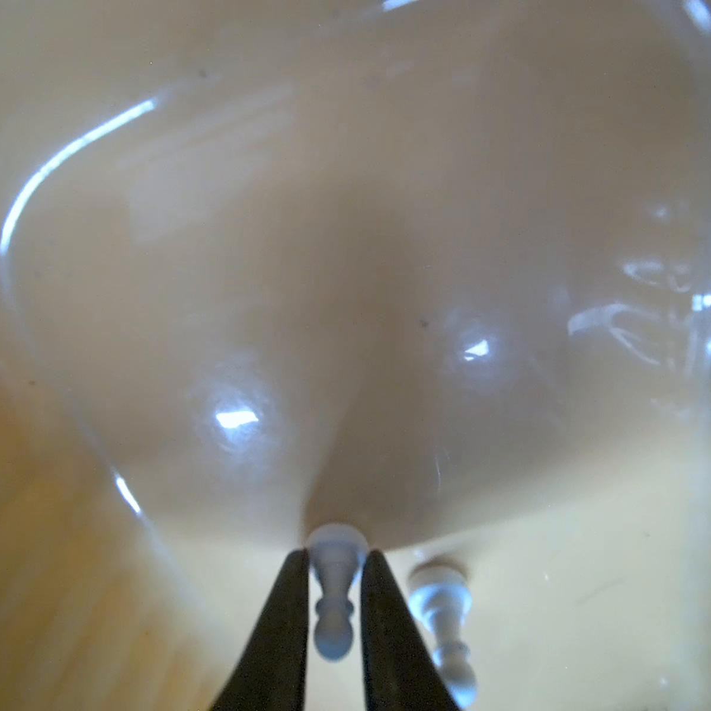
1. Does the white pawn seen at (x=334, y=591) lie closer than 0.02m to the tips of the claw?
yes
